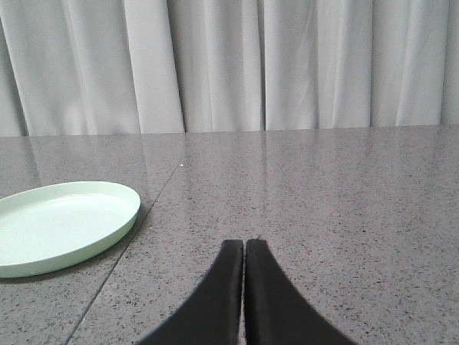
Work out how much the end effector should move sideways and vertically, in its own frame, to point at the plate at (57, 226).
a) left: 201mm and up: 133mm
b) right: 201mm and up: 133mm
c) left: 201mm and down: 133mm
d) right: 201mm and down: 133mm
c
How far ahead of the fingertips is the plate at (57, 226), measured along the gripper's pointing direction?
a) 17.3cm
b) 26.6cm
b
